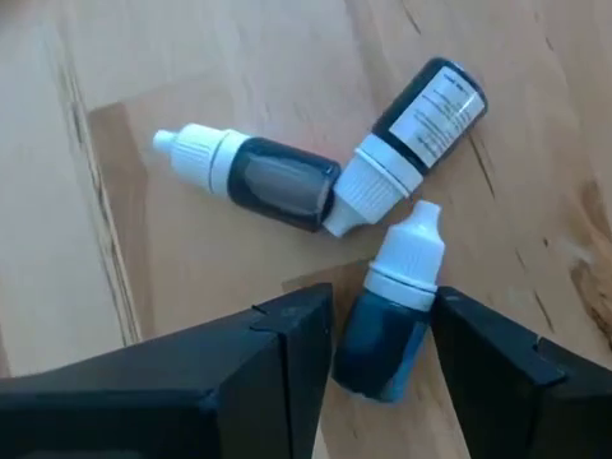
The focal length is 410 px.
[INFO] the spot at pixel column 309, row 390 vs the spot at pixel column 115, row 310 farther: The spot at pixel column 115, row 310
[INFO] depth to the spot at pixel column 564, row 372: 6 centimetres
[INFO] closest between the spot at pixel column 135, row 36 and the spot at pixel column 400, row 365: The spot at pixel column 400, row 365
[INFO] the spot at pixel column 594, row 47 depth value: 10 centimetres
